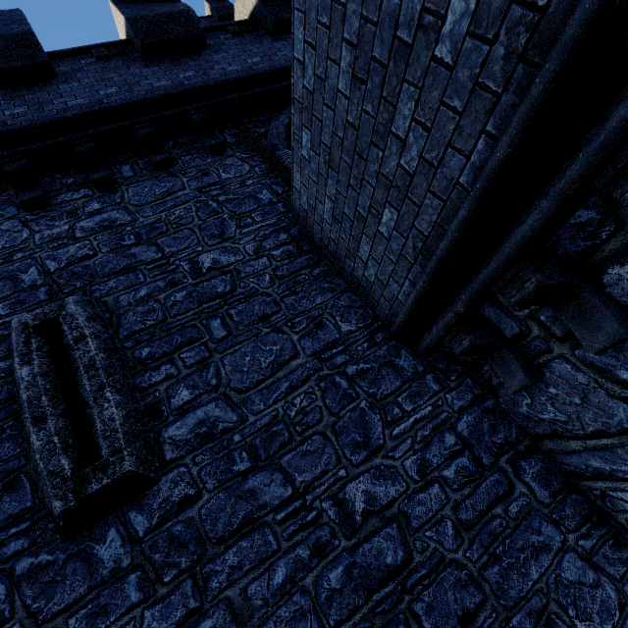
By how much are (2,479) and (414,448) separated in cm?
413

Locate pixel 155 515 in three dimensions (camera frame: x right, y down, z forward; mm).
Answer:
(-1497, 1905, 2967)

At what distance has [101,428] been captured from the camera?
3.11 m

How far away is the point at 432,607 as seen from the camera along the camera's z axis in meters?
2.75

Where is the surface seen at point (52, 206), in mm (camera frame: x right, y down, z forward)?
(-4079, -1676, 4898)

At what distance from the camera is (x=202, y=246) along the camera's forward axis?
4668 mm

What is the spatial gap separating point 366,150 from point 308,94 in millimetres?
995

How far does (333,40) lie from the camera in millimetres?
2666

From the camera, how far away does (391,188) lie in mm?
2893

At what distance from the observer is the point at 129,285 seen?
425 centimetres

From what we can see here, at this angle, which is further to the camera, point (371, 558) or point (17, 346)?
point (17, 346)

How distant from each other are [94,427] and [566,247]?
446cm

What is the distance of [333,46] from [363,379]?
3.29 metres

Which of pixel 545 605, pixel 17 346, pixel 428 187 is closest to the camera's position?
pixel 428 187

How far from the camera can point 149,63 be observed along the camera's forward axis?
253 inches

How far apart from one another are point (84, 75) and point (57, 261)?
14.1ft

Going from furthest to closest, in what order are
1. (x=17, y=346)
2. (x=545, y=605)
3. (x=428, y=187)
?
(x=17, y=346)
(x=545, y=605)
(x=428, y=187)

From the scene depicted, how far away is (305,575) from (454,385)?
8.26ft

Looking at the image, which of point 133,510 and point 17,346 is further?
point 17,346

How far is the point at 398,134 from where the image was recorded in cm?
254

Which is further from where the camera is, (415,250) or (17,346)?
(17,346)

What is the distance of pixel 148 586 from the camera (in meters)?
2.71

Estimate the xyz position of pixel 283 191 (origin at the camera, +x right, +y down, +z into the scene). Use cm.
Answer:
(-53, -210, 539)
